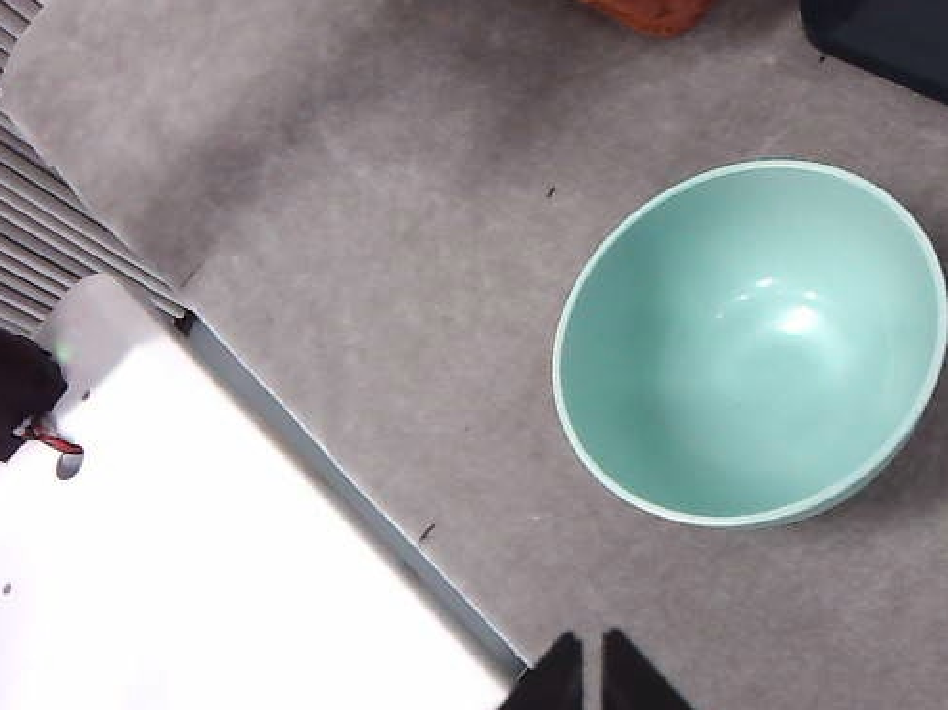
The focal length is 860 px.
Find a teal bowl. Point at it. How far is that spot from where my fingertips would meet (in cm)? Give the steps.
Where the fingertips would meet: at (594, 660), depth ≈ 12.3 cm
Teal bowl: at (753, 330), depth ≈ 31.2 cm
Forward = object depth − fingertip depth = 31.2 − 12.3 = 18.9 cm
Right of the fingertips ≈ 5.9 cm
Down from the fingertips ≈ -7.4 cm
Distance = √(forward² + right² + down²) = √(18.9² + 5.9² + (-7.4)²) = 21.1 cm
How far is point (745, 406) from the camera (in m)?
0.307
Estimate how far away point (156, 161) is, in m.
0.507
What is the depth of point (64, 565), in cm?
42.7
